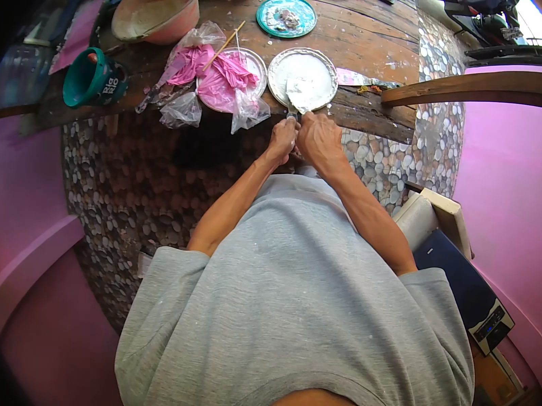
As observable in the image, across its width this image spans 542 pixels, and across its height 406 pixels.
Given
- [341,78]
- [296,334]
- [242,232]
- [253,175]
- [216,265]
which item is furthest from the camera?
[341,78]

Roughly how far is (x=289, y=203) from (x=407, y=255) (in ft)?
0.688

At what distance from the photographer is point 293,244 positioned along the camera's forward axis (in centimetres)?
27.7

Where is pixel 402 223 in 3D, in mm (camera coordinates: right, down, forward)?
(737, 113, 1005)

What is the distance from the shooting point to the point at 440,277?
0.666 ft

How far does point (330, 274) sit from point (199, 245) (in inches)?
8.52

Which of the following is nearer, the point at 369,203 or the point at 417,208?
the point at 369,203

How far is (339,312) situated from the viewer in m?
0.189

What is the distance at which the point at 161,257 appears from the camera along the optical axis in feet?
0.861

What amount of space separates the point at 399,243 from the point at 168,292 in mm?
328

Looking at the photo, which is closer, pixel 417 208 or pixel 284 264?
pixel 284 264

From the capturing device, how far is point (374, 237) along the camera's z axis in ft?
0.953

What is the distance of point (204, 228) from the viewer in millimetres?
336

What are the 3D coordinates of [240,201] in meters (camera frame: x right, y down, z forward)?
(-0.054, -0.003, 0.368)

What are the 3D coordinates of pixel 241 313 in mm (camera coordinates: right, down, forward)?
(-32, 111, 187)

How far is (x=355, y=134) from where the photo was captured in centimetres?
121.0

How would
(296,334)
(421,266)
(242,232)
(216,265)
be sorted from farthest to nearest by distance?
1. (421,266)
2. (242,232)
3. (216,265)
4. (296,334)

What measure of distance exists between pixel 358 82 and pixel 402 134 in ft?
0.676

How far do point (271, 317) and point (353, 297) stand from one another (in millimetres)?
86

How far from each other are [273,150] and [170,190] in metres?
1.126

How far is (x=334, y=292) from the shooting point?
0.687ft

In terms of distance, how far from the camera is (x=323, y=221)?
30.5 centimetres

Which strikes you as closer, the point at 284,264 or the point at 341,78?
the point at 284,264
